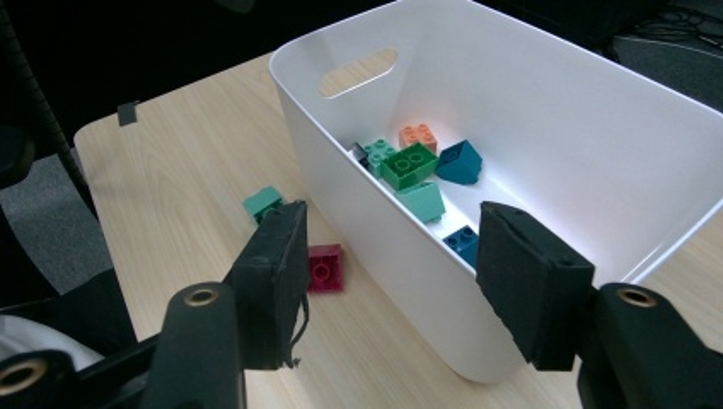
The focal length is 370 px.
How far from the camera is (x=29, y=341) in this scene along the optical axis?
324mm

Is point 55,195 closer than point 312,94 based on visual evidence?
No

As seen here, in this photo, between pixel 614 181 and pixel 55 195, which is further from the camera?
pixel 55 195

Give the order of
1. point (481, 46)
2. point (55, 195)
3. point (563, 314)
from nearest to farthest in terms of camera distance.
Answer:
point (563, 314) < point (481, 46) < point (55, 195)

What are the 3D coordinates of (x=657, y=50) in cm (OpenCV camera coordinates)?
(130.3, -67.7, 161.8)

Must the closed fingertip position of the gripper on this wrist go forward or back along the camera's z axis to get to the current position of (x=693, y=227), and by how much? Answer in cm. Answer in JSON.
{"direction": "forward", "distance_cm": 4.8}

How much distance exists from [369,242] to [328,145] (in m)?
0.08

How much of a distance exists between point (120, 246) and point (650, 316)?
39.9 cm

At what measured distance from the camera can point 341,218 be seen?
0.29 metres

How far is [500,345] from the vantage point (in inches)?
7.17

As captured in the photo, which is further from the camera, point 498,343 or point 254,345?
point 498,343

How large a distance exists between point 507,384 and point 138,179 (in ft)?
1.32

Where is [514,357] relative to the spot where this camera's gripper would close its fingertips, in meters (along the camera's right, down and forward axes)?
(0.070, 0.073, 0.079)

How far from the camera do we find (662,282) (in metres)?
0.30

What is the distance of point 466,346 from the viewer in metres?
0.21

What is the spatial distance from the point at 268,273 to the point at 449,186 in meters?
0.32

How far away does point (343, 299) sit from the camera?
304 mm

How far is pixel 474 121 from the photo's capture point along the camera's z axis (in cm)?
36.0

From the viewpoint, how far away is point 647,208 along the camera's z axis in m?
0.25

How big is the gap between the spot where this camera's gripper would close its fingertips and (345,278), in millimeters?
212

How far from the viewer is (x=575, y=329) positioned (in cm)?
6.9

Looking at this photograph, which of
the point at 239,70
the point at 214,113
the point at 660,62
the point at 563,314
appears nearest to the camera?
the point at 563,314

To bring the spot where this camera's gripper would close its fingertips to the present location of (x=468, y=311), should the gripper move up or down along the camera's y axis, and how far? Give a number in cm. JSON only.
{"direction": "down", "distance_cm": 4.5}

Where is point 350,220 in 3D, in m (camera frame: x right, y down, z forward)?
(-0.008, 0.012, 0.268)

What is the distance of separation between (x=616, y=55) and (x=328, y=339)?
6.187ft

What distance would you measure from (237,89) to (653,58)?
1847 mm

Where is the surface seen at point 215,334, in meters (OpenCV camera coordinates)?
(-0.022, 0.020, 0.057)
